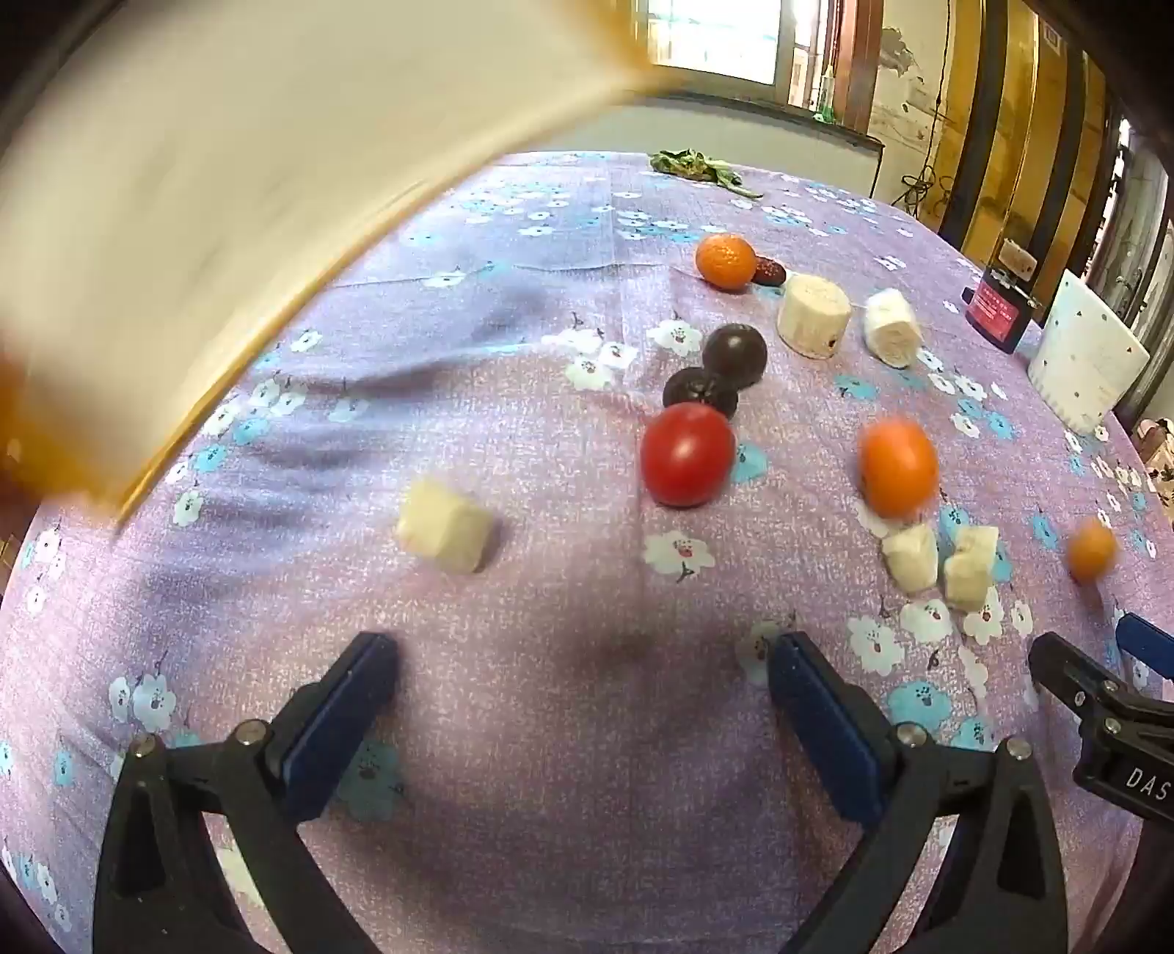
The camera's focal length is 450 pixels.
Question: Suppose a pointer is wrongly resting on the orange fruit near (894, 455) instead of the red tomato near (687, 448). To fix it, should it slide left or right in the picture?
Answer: Left

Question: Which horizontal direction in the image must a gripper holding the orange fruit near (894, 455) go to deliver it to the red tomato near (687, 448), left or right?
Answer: Left

